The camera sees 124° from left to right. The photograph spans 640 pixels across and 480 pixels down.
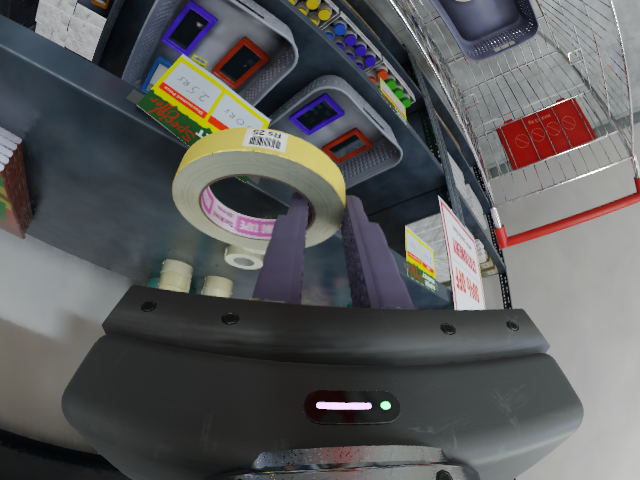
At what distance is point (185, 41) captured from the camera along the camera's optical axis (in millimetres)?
445

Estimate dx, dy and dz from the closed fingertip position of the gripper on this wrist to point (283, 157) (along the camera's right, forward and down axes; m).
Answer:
(-0.022, -0.060, -0.021)

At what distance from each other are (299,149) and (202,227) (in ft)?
0.35

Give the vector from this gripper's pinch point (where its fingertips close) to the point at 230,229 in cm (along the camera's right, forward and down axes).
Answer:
(-7.2, 1.3, 1.4)

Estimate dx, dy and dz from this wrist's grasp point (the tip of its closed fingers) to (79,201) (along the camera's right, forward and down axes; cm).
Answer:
(-28.8, 6.0, -2.4)

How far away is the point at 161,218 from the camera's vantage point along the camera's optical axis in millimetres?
296

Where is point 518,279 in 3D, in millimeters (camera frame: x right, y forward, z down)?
(1193, 1492, 237)

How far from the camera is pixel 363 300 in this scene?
4.25 inches

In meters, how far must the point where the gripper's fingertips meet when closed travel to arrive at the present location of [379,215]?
0.81

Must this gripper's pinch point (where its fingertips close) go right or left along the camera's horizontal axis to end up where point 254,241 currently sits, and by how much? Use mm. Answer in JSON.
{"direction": "left", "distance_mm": 56}

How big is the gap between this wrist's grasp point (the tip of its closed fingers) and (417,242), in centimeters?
30.0

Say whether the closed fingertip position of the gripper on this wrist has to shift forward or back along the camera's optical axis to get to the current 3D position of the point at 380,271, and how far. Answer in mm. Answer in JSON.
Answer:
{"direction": "back", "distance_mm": 89}

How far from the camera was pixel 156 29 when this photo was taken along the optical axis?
0.40 m

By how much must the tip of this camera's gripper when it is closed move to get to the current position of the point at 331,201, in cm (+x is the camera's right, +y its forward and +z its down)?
(0.3, -2.8, -0.2)

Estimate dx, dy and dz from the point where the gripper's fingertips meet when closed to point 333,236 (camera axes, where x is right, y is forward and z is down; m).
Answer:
(0.011, 0.103, 0.018)

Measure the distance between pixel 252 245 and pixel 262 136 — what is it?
0.11 m

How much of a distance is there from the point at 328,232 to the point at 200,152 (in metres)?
0.11

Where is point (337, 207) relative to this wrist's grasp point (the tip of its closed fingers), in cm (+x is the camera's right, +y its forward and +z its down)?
(0.7, -2.2, 0.1)

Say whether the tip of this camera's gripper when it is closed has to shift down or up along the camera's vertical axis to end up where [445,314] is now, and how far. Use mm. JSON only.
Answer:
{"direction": "down", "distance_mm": 43}

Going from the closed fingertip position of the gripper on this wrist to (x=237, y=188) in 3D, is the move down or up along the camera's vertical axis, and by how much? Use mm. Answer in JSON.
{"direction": "up", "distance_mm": 22}
